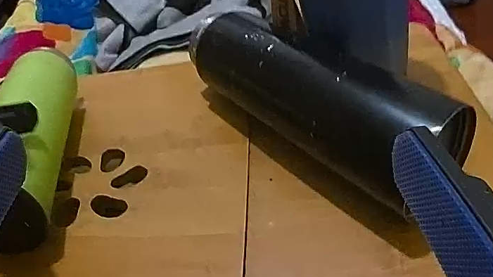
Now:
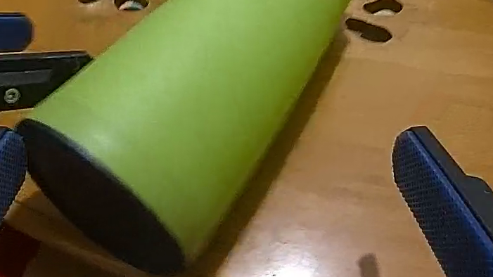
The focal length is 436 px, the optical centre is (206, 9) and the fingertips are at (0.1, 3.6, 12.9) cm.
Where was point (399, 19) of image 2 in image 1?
[140, 188]
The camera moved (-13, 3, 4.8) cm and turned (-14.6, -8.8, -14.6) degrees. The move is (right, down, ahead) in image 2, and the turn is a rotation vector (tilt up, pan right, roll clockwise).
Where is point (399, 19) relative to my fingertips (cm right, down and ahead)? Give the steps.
In image 1: (140, 188)
Lens distortion: too large to triangulate
Depth by eye ~ 23.4 cm
Right of the camera ~ 11.1 cm
Down from the camera ~ 0.5 cm
Offset = (right, down, depth) - fingertips = (11.1, 0.5, 23.4) - (0.1, 3.6, 12.9) = (11.0, -3.1, 10.5) cm
Between the fingers? no
